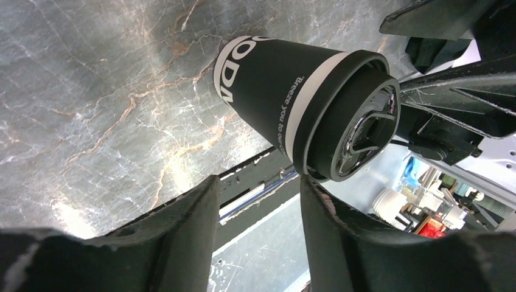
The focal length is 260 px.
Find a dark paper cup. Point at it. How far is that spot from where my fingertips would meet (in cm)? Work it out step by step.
Where the fingertips would meet: pixel (258, 179), depth ≈ 14.9 cm
Dark paper cup: pixel (310, 93), depth ≈ 14.0 cm
Forward = object depth − fingertip depth = 14.0 − 14.9 = -0.9 cm
Right of the fingertips ≈ 2.8 cm
Down from the fingertips ≈ -4.7 cm
Distance = √(forward² + right² + down²) = √((-0.9)² + 2.8² + (-4.7)²) = 5.5 cm
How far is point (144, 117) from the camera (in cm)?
19.4
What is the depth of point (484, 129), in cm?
17.6
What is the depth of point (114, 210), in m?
0.217
